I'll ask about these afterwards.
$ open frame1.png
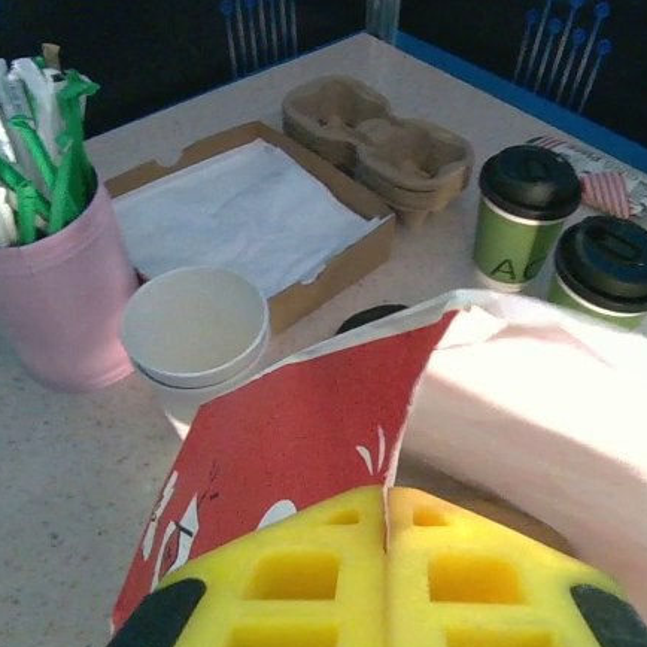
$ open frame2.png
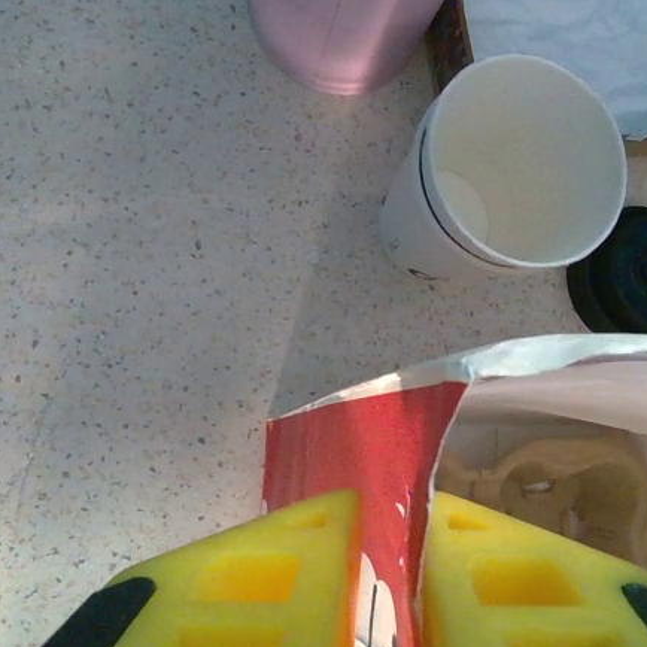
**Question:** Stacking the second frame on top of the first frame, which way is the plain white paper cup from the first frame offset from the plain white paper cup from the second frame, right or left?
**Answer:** Left.

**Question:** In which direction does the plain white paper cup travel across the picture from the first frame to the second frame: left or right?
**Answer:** Right.

